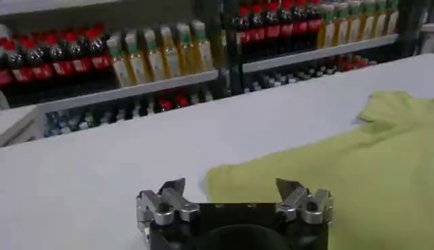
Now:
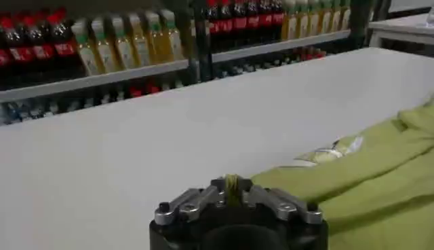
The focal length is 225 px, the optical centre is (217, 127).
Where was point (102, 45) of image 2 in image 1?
[134, 58]
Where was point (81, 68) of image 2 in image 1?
[114, 80]
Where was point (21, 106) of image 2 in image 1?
[61, 116]
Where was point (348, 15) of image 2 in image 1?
[396, 18]
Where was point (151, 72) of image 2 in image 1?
[181, 83]
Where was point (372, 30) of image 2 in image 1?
[426, 33]
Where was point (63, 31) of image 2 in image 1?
[99, 45]
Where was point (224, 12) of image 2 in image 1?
[255, 21]
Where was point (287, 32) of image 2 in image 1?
[323, 40]
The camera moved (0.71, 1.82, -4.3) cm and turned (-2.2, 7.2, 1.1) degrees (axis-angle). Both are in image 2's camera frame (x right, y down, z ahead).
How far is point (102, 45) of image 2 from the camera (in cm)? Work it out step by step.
Match in image 1: (134, 58)
Lens distortion: small
With the camera's turn undone = (134, 58) rotated by (2.2, -7.2, -1.1) degrees = (97, 46)
Shift in x = 97 - 102 = -5 px, too small to triangulate
Depth: about 91.8 cm
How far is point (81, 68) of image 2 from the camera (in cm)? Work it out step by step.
Match in image 1: (114, 80)
Lens distortion: small
With the camera's turn undone = (114, 80) rotated by (2.2, -7.2, -1.1) degrees = (75, 70)
Shift in x = 75 - 81 = -6 px, too small to triangulate
Depth: about 93.7 cm
